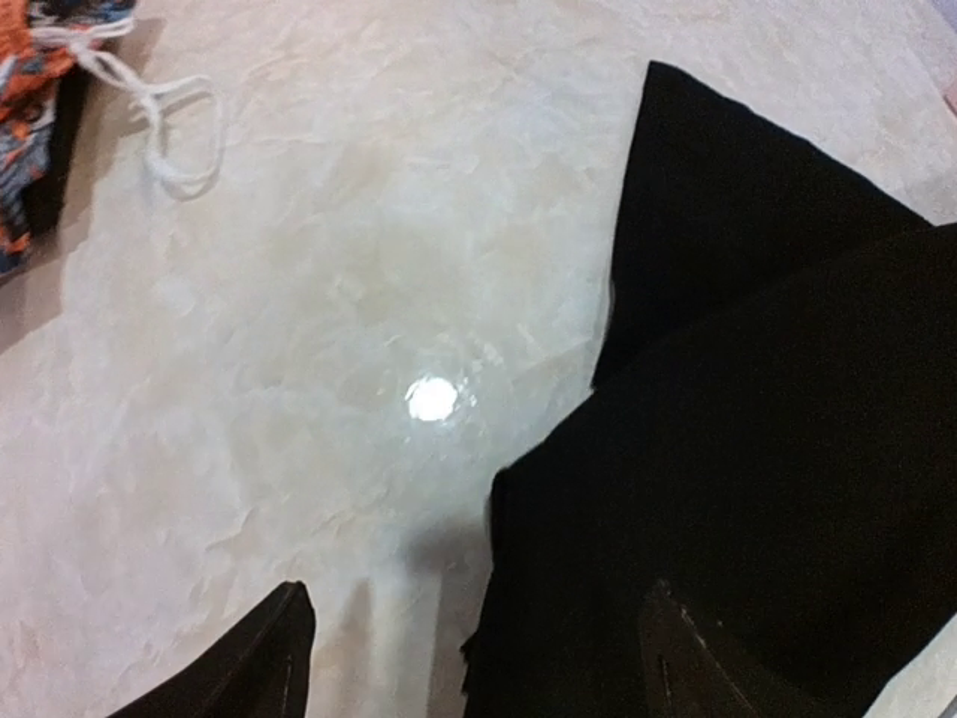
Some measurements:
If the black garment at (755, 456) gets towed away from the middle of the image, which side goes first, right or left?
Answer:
Right.
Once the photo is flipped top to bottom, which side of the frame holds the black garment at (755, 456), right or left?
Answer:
Right.
